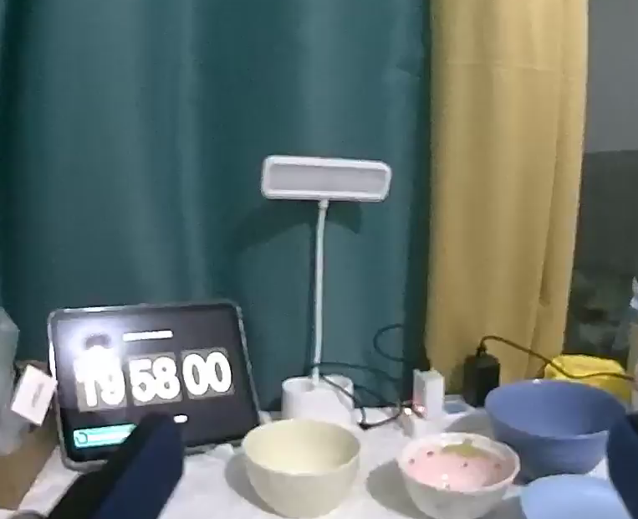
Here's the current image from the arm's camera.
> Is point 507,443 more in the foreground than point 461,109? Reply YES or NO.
YES
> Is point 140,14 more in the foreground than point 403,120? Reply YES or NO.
YES
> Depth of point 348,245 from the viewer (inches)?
26.5 inches
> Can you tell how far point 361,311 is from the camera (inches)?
27.4 inches
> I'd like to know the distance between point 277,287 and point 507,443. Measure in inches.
13.5 inches
